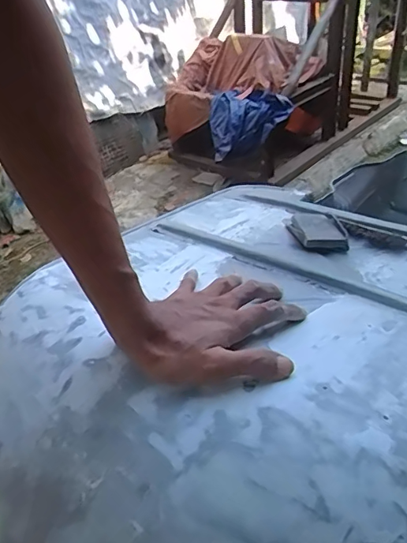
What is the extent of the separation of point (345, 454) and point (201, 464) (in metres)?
0.103

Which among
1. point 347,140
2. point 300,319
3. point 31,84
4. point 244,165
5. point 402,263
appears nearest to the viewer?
point 31,84

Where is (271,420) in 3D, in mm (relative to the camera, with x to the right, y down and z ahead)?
(51, 112, 371)

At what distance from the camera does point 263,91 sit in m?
1.695

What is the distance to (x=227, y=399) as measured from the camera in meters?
0.388

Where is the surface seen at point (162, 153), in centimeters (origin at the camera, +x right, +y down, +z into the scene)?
(-18.6, -53.0, 213.1)

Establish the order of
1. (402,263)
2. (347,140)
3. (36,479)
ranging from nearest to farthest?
1. (36,479)
2. (402,263)
3. (347,140)

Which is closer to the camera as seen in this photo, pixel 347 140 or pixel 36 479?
pixel 36 479

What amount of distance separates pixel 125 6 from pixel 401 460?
80.81 inches

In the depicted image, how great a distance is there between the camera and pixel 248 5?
2.065 metres

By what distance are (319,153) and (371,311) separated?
1714 millimetres

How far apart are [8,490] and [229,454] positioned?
0.661 feet

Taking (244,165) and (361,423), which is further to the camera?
(244,165)

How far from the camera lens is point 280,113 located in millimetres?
1651

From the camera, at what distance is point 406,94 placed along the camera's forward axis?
2491 mm

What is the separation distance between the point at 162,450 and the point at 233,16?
217.4cm

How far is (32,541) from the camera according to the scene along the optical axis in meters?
0.397

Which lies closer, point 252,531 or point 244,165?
point 252,531

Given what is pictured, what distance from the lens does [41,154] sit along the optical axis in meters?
0.328

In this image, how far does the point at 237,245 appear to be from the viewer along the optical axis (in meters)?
0.636

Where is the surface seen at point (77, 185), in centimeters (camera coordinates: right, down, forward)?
(-9.0, -6.2, 33.9)

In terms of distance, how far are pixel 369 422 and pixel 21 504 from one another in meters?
0.289

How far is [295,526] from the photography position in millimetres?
329
